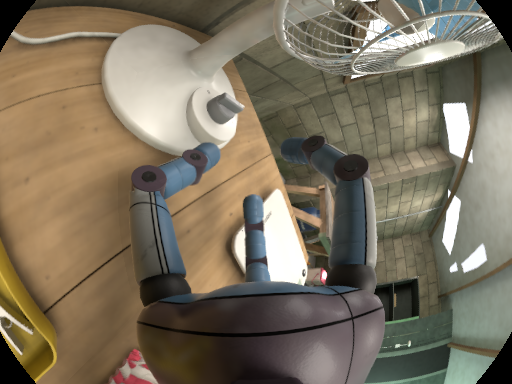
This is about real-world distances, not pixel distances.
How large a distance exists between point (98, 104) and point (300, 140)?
17.1 cm

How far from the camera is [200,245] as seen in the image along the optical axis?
0.170 meters

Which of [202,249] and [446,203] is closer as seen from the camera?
[202,249]

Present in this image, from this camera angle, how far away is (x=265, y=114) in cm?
171.7

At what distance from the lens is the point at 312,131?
6.140 feet

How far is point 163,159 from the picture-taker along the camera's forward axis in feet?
0.499

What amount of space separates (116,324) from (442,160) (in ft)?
8.813

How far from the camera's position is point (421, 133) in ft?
4.587

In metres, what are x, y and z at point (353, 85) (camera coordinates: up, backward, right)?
(1.046, -1.320, 0.958)

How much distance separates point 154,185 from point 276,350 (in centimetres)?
7.4

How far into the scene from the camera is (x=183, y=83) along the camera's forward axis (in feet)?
0.471

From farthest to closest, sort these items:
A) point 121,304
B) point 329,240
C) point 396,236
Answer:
point 396,236
point 329,240
point 121,304

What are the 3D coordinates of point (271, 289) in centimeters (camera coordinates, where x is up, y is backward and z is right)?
(-2.0, -3.1, 0.3)

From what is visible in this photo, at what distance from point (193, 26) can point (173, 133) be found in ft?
0.904

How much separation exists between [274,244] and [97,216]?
23.3cm

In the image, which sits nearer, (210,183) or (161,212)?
(161,212)

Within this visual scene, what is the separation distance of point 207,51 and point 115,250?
7.78 inches

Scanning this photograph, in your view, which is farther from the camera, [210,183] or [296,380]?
[210,183]

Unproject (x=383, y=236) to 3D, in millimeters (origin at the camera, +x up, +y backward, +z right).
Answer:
(-815, -2561, 2336)

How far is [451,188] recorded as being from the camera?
1271mm

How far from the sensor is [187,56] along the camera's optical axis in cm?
13.9

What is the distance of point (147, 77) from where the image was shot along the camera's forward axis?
0.116 meters

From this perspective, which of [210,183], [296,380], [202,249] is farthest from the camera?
[210,183]
